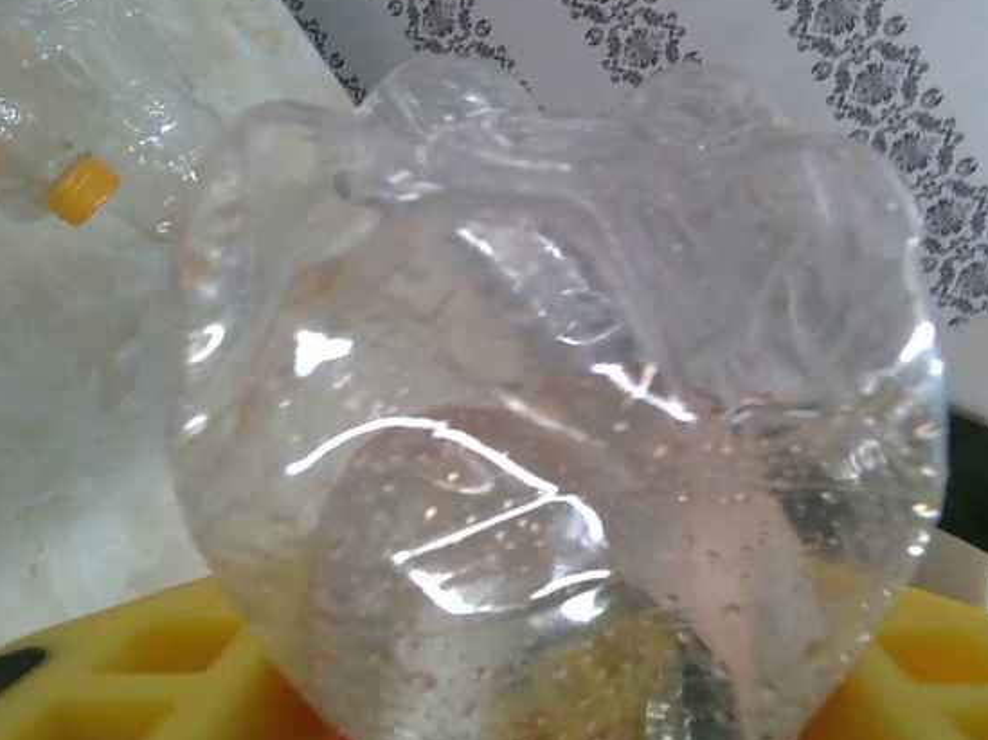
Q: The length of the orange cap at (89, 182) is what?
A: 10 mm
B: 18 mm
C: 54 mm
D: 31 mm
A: D
